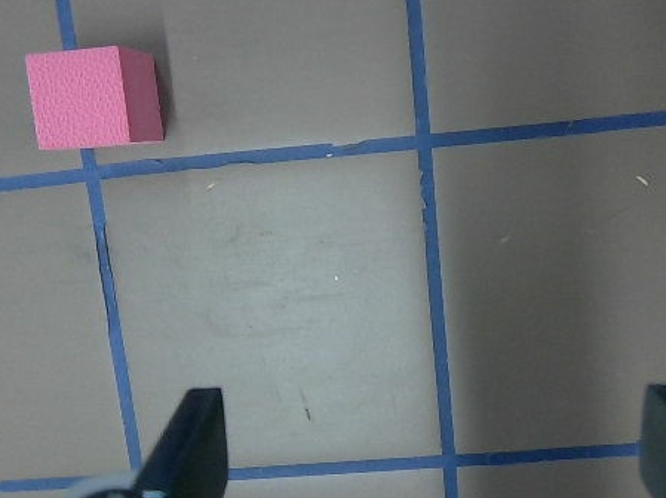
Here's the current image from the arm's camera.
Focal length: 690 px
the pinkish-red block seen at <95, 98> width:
0.08 m
